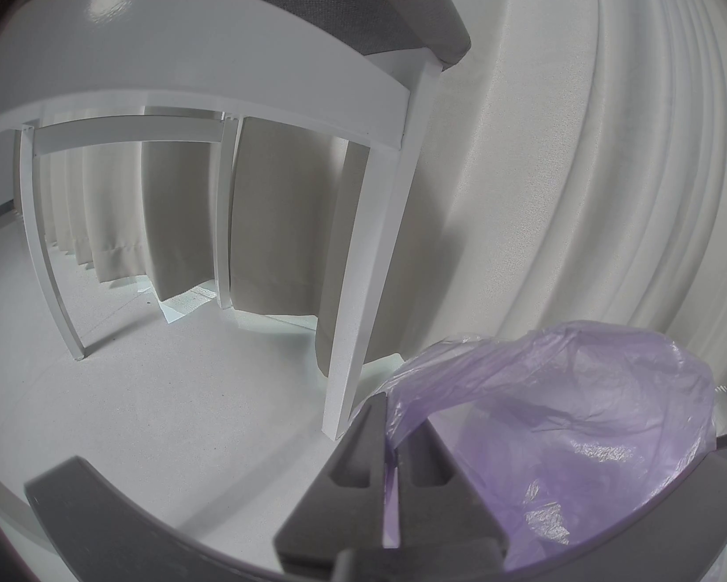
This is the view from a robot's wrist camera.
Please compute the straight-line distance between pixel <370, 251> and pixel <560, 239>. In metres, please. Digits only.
0.303
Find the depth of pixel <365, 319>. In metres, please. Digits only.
0.183
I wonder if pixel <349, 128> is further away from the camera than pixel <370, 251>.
no
